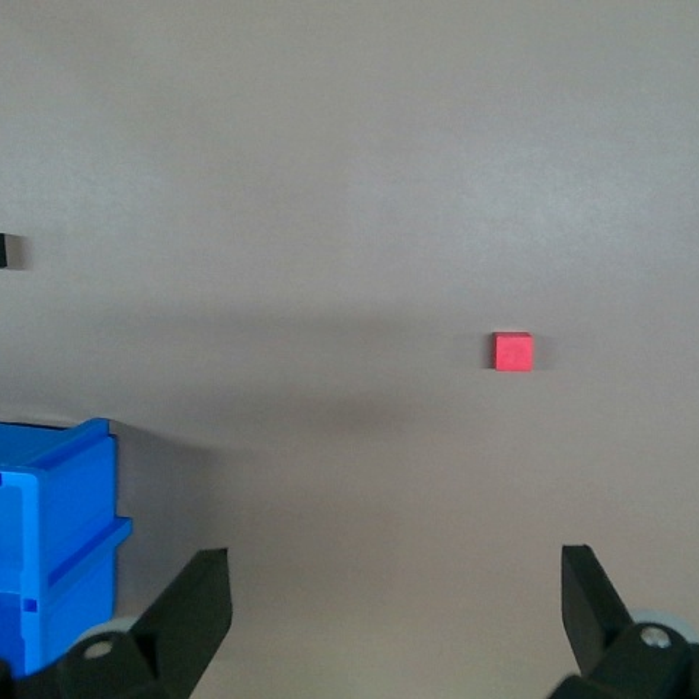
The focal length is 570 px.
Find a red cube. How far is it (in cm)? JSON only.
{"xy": [513, 353], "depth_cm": 55.3}
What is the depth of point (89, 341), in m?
0.60
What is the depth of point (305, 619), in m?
0.65
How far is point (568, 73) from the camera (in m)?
0.53
